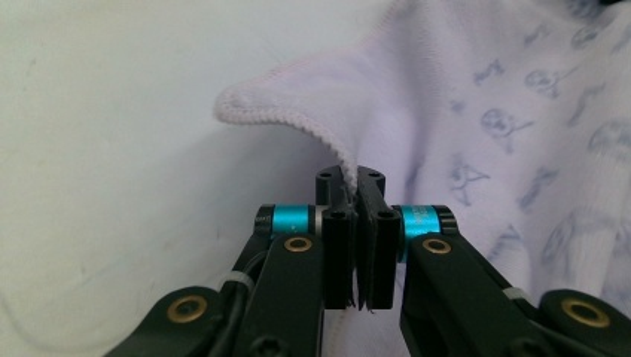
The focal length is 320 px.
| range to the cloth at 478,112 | 6.4 inches |
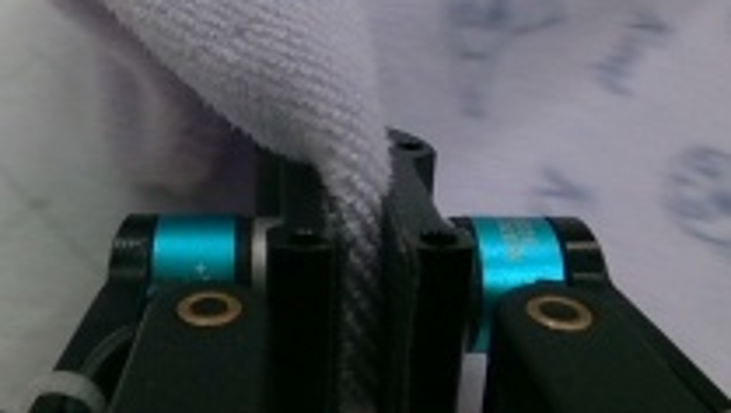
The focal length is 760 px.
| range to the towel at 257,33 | 3.4 inches |
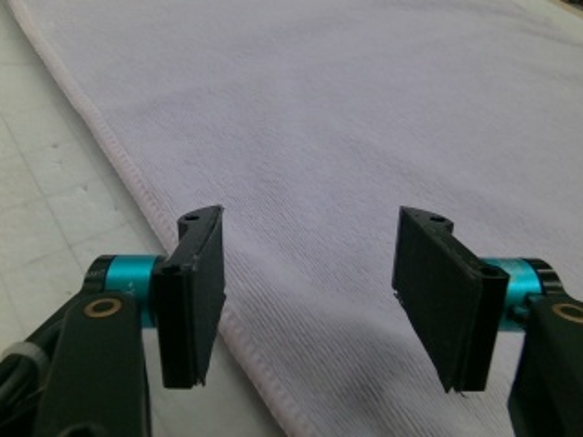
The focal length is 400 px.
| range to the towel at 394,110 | 8.4 inches |
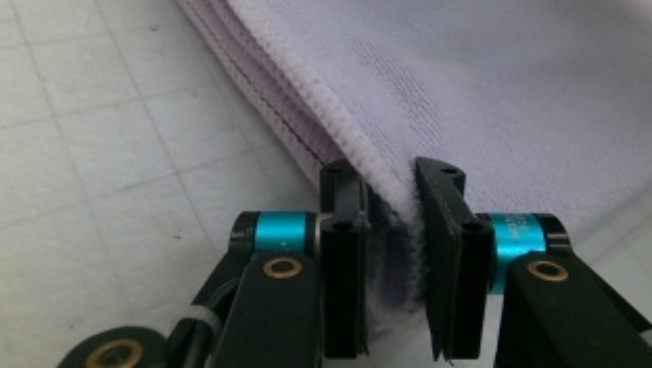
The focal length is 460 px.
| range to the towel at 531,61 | 7.0 inches |
